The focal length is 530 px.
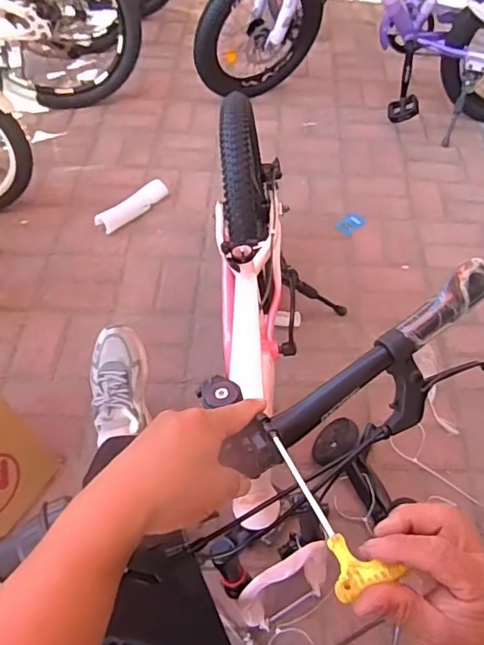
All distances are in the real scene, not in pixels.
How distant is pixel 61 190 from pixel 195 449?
1.428 meters

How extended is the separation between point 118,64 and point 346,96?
2.534 ft

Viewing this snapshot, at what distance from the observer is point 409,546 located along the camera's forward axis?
32.4 centimetres

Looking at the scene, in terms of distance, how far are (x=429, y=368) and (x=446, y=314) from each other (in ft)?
2.519

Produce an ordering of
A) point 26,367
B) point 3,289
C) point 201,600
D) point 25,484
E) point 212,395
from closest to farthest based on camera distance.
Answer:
point 212,395
point 201,600
point 25,484
point 26,367
point 3,289

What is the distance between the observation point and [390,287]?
4.560 ft

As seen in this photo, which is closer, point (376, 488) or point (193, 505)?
point (193, 505)

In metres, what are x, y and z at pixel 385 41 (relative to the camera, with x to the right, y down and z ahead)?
(0.454, -0.869, 1.718)

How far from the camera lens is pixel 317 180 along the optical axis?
163.4 centimetres

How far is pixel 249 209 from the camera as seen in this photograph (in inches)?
38.55

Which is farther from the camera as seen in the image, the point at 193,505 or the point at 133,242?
the point at 133,242

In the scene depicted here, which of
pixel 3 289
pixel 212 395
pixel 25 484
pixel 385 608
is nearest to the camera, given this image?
pixel 385 608

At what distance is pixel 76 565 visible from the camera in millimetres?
304

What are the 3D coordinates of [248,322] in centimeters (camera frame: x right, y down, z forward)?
(1.2, 0.3, 77.4)

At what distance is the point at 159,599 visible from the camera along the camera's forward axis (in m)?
0.672

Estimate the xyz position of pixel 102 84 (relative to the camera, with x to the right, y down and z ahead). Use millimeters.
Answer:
(-435, -749, 1831)

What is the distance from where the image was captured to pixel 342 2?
239.0 centimetres

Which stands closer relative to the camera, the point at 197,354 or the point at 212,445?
the point at 212,445

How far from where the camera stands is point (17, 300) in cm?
134.3

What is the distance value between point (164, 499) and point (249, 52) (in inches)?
68.69

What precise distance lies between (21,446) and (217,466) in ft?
2.160

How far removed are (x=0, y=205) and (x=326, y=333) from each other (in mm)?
972

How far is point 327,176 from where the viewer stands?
164.9cm
